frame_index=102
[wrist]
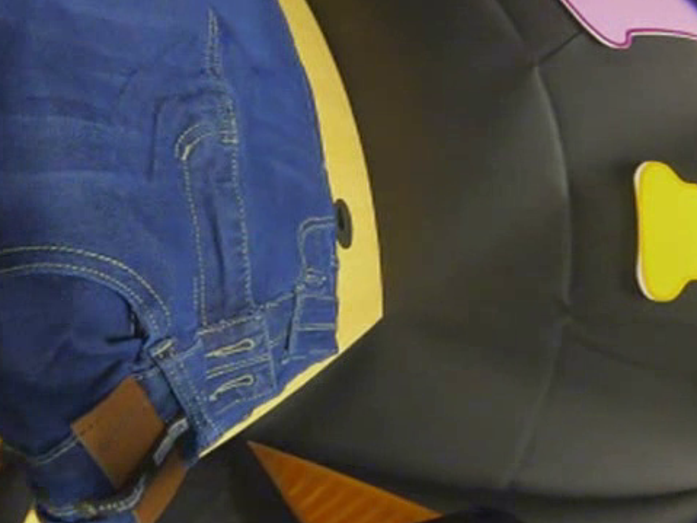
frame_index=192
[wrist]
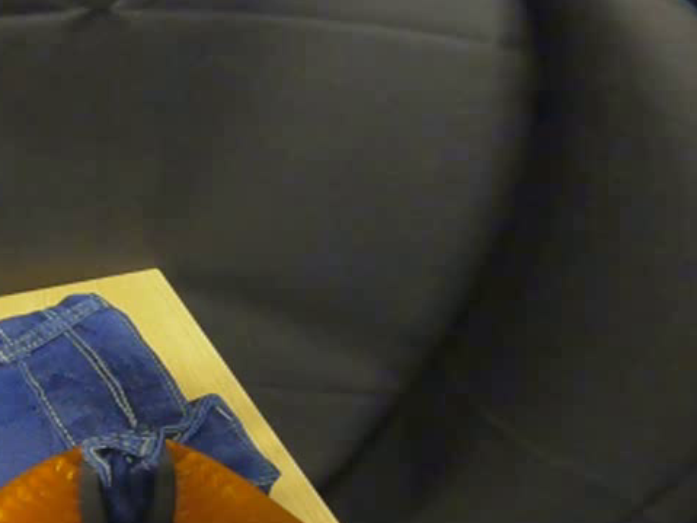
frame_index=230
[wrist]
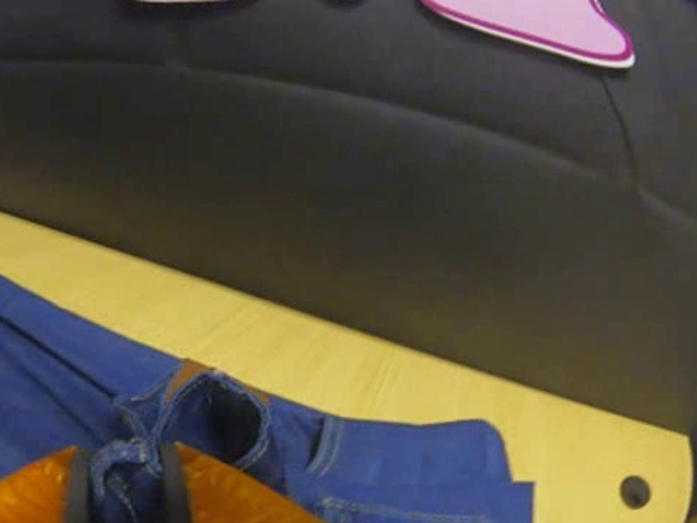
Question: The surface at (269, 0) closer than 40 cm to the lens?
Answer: yep

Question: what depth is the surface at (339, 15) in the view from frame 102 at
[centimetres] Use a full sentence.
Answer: From the lens, the surface at (339, 15) in the view from frame 102 is about 48.5 cm away.

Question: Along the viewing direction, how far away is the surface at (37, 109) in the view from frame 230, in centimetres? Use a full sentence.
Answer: The scene depth at the surface at (37, 109) in the view from frame 230 is 40.1 cm.

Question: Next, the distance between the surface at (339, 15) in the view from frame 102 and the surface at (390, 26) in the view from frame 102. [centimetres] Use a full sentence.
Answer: Measured in 3D, the distance from the surface at (339, 15) in the view from frame 102 to the surface at (390, 26) in the view from frame 102 is 6.3 cm.

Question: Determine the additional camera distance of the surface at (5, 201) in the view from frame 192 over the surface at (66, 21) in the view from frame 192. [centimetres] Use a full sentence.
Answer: The surface at (5, 201) in the view from frame 192 sits deeper in the scene than the surface at (66, 21) in the view from frame 192, by 3.1 cm.

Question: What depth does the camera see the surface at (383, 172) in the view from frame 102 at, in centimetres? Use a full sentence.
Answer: In camera coordinates, the surface at (383, 172) in the view from frame 102 has a depth of 51.5 cm.

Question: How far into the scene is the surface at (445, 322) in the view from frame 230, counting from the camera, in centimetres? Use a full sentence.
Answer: The photo places the surface at (445, 322) in the view from frame 230 at a depth of 43.4 cm.

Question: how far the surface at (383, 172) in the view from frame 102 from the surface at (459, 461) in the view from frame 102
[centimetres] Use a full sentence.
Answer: The 3D distance between the surface at (383, 172) in the view from frame 102 and the surface at (459, 461) in the view from frame 102 comes to 36.0 cm.

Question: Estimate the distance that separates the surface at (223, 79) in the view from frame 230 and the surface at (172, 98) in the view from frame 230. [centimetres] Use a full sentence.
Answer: Taking depth into account, the surface at (223, 79) in the view from frame 230 and the surface at (172, 98) in the view from frame 230 are 5.6 cm apart.

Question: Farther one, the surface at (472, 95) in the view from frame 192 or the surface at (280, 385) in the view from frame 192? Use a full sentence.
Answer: Of the pair the surface at (472, 95) in the view from frame 192 and the surface at (280, 385) in the view from frame 192, the one farther out is the surface at (280, 385) in the view from frame 192.

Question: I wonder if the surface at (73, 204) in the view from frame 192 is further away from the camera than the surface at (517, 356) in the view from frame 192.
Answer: nope

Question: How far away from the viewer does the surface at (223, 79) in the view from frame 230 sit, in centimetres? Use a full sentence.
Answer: From where the picture was taken, the surface at (223, 79) in the view from frame 230 is about 35.6 cm away.

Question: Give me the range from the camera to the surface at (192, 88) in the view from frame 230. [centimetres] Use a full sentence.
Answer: The estimated depth of the surface at (192, 88) in the view from frame 230 from the camera is 36.4 cm.

